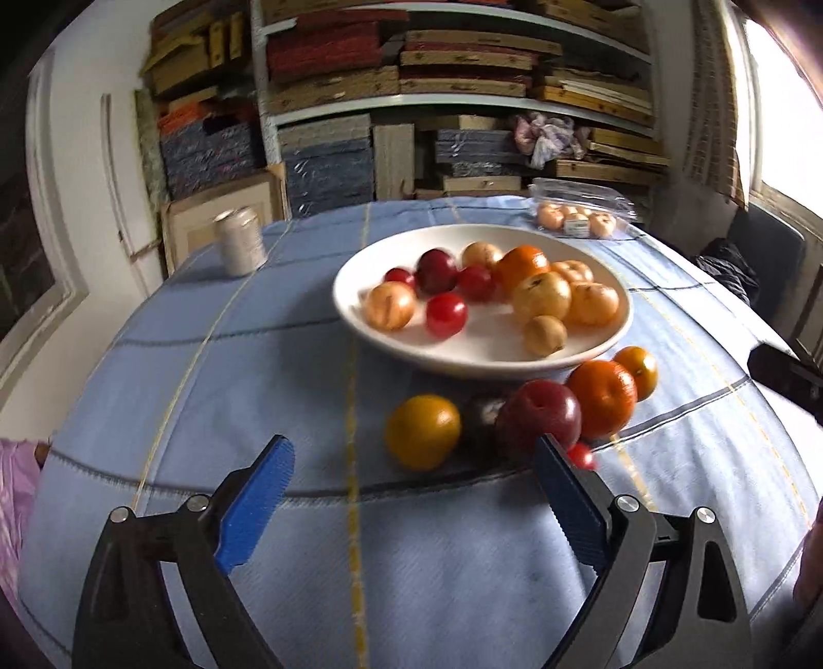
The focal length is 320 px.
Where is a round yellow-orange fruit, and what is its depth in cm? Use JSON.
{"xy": [423, 431], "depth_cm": 14.3}
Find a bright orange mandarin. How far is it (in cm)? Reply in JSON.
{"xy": [603, 398], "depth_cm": 14.4}
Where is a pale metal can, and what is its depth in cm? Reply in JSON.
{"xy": [240, 241], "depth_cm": 35.2}
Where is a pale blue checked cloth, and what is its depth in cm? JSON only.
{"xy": [206, 412], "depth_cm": 19.6}
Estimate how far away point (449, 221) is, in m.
0.485
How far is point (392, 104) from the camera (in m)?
0.982
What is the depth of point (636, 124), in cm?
95.6
